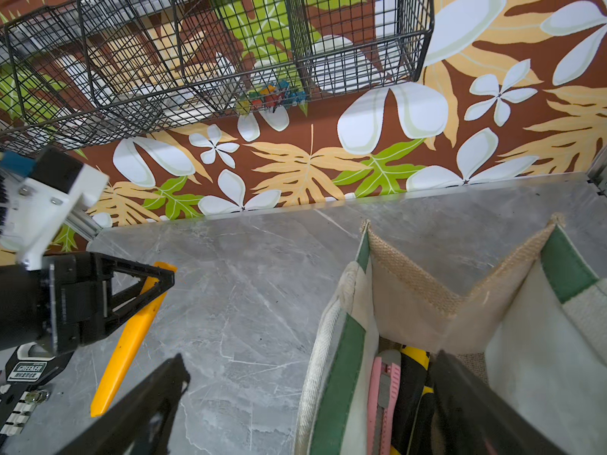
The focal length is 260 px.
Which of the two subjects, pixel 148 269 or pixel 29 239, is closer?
pixel 29 239

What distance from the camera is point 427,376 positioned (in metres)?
0.310

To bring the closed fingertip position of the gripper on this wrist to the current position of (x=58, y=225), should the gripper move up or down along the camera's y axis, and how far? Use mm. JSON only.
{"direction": "up", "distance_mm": 52}

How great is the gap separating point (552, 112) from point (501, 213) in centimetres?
16.5

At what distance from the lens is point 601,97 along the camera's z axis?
396mm

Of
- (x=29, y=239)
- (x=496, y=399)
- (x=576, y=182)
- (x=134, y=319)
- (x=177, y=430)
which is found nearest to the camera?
(x=496, y=399)

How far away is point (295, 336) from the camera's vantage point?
407 mm

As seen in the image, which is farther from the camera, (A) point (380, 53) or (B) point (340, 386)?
(A) point (380, 53)

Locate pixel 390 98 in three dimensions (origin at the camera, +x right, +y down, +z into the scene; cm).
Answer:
(14.4, -20.0, 42.2)

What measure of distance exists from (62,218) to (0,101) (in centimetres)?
50.8

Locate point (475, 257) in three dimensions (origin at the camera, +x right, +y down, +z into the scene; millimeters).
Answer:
(282, 45, 420)

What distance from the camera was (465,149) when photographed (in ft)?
1.571

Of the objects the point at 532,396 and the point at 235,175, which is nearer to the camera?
the point at 532,396

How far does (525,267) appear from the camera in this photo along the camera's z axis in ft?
0.646

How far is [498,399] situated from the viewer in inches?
2.49

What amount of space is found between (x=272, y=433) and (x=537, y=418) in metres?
0.288

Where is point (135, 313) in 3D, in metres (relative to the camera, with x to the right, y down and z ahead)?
(-0.152, 0.072, 0.229)

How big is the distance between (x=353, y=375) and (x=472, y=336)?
0.172 meters

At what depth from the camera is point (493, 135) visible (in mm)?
454

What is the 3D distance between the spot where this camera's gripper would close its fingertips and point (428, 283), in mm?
127

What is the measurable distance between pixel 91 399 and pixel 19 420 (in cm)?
12.6

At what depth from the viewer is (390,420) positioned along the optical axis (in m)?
0.280

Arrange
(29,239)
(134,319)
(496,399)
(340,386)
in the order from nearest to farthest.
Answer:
(496,399) < (340,386) < (29,239) < (134,319)

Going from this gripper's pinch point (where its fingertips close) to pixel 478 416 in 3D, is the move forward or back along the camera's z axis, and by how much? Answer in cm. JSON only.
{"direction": "back", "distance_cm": 2.8}

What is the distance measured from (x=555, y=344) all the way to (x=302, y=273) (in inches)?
13.57

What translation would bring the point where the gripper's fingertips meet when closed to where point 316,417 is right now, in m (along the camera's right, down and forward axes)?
(0.007, 0.054, 0.056)

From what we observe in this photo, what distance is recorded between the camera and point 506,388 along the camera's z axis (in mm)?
240
